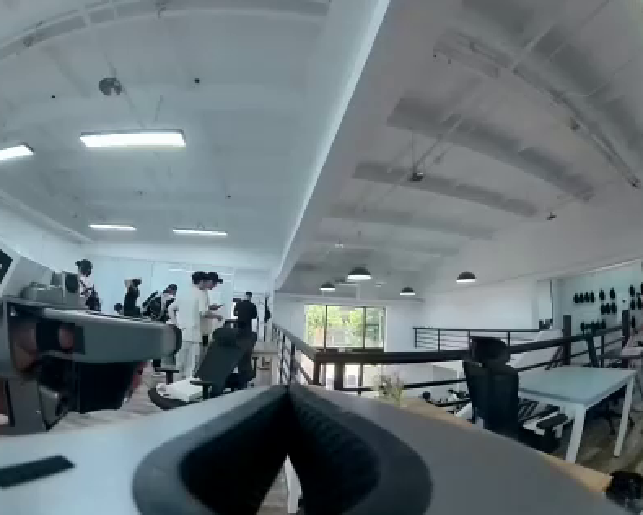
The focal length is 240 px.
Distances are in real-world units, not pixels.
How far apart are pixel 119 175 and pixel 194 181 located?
1591 millimetres

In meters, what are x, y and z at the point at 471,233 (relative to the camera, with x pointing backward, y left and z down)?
(-6.201, -4.031, -0.644)

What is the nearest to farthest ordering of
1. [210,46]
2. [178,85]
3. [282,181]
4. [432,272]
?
[210,46] → [178,85] → [282,181] → [432,272]

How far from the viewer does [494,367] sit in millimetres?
1188

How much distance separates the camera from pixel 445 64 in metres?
2.018

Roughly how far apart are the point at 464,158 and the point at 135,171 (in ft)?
19.209

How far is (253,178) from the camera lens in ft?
14.341

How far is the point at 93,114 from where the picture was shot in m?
2.270

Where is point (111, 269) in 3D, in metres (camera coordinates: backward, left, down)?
(-4.610, 4.979, 0.262)

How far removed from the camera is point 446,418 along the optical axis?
41.03 inches

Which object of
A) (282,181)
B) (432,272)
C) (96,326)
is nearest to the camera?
(96,326)

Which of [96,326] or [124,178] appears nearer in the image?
[96,326]

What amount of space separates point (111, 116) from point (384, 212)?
553.5 centimetres

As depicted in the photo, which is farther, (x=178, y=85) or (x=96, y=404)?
(x=178, y=85)

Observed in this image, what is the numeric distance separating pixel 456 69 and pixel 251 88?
7.266 feet

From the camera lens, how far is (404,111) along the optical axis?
2775 millimetres

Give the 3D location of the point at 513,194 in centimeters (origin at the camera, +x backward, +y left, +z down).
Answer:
(-454.9, -408.5, -132.7)

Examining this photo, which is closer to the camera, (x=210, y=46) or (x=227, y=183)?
(x=210, y=46)

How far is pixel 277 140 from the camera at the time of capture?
3.384 meters

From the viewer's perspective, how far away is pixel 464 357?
154.0 cm

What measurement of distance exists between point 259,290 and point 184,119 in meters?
3.906

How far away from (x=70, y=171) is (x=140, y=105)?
2.948 m

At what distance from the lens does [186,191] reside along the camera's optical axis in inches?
184.04
